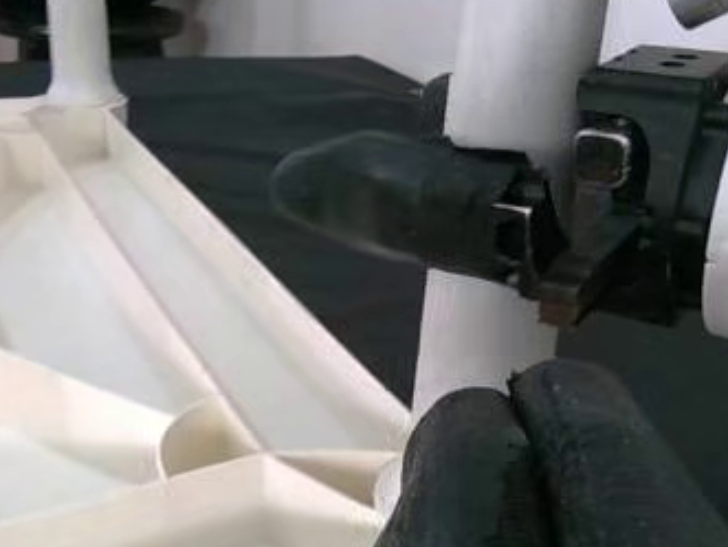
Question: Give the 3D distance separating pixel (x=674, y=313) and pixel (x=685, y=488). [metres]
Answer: The distance is about 0.133 metres.

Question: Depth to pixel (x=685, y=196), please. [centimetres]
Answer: Roughly 18.0 centimetres from the viewpoint.

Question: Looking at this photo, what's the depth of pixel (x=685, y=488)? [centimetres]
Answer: It's 6.8 centimetres away.

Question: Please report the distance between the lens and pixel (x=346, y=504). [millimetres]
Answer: It's 220 millimetres away.

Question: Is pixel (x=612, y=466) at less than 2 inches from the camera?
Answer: nope

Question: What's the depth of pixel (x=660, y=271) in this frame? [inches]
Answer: 7.4 inches or so.

